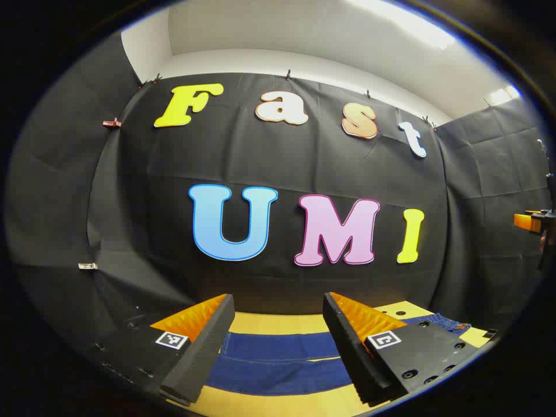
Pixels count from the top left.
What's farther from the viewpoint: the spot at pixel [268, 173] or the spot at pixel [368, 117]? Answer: The spot at pixel [368, 117].
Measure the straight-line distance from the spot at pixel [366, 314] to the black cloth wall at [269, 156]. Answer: About 0.701 meters.
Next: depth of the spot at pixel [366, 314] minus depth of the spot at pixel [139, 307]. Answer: About -0.446 meters.
